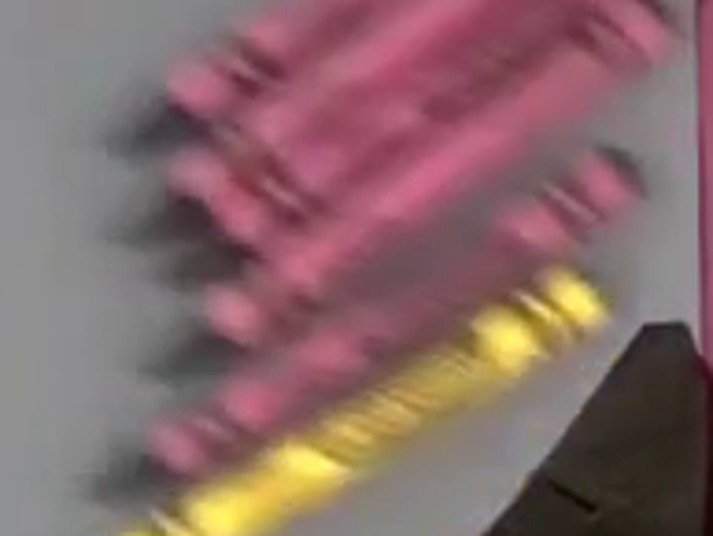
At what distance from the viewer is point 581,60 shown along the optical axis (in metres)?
0.17

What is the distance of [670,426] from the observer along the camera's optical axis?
7.9 cm

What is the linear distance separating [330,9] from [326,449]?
6.4cm

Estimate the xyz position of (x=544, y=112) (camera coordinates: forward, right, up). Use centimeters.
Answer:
(17.5, 2.8, 2.3)

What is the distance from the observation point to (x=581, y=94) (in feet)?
0.57

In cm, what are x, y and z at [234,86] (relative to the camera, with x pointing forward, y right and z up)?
(18.0, -1.6, 2.6)

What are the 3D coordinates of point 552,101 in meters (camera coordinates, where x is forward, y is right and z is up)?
(0.175, 0.029, 0.024)

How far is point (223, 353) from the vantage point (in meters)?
0.19

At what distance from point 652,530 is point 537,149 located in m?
0.12

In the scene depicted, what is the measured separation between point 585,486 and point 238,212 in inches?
4.49

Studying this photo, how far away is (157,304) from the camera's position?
0.19m

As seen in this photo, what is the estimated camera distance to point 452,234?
0.18 meters

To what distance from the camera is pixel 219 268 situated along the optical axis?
0.19m

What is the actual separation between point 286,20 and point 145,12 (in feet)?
0.07

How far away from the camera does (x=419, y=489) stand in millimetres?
189

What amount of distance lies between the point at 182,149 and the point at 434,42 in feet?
0.13

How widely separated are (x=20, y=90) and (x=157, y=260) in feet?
0.10

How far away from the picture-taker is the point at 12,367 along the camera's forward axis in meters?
0.19
